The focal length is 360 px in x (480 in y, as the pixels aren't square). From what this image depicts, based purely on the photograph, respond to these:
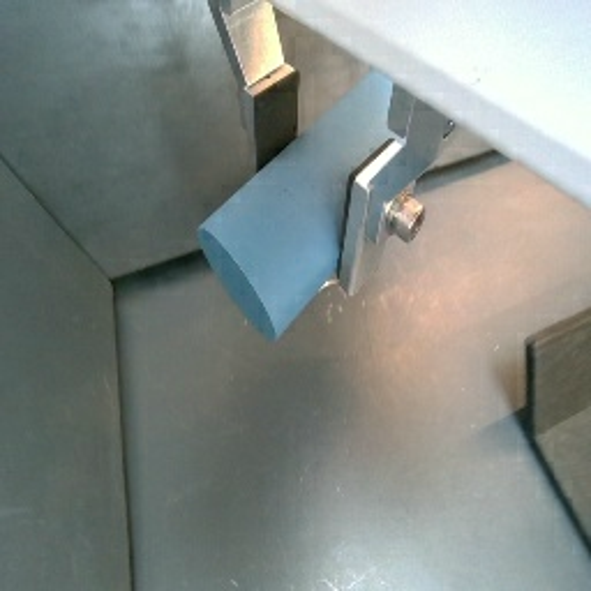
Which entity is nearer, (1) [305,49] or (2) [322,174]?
(2) [322,174]

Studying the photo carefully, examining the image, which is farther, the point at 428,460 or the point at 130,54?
the point at 130,54

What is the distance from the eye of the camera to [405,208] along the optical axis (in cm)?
12.0

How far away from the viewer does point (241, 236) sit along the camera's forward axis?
130 millimetres

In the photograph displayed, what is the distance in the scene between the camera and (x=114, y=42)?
0.681 feet

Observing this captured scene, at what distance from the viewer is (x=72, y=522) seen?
150mm

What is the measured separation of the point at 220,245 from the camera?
0.430 ft

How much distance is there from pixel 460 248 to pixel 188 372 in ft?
0.625

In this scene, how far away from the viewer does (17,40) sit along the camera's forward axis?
0.645ft

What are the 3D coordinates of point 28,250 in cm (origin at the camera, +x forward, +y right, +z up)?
(18.9, -13.7, 1.9)

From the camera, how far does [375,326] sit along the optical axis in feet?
0.729

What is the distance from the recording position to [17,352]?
0.533ft

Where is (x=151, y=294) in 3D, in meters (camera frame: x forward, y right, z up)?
(0.231, -0.088, 0.002)

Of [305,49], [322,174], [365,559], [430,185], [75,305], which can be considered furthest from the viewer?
[430,185]

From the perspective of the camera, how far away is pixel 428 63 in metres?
0.066

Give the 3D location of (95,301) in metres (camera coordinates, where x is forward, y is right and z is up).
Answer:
(0.208, -0.112, -0.001)

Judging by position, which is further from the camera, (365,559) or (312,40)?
(312,40)

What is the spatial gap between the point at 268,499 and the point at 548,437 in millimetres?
147

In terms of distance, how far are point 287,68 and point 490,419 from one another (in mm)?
172

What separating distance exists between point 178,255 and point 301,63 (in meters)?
0.123

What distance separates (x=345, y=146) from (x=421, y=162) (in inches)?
1.44

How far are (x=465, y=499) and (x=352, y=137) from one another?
144 mm

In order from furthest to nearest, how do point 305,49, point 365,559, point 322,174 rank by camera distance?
1. point 305,49
2. point 365,559
3. point 322,174
